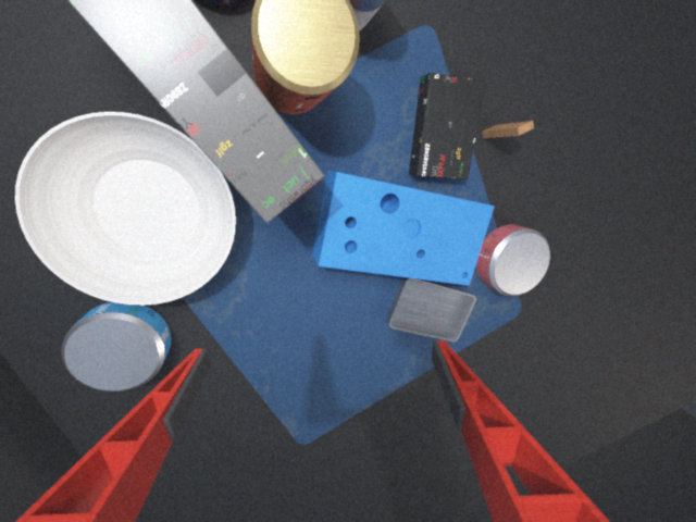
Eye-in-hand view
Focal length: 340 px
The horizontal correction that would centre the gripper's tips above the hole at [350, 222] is 2.6 inches.
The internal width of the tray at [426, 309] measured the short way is 2.5 inches.
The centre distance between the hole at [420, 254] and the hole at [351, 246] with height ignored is 3.1 inches.
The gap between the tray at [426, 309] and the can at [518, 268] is 0.8 inches.
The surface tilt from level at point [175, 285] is 55°.
